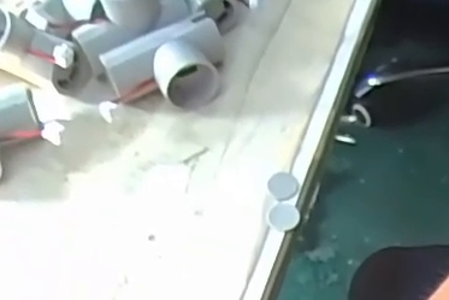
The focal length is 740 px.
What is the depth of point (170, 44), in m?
0.451
